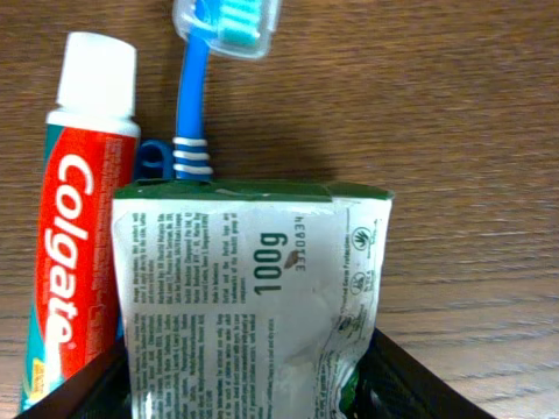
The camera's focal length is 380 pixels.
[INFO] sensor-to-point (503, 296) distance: 101 mm
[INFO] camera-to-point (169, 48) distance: 106 mm
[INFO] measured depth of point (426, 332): 103 mm
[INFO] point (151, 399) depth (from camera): 64 mm
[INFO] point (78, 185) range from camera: 86 mm
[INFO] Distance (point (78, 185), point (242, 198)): 46 mm
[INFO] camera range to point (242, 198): 65 mm
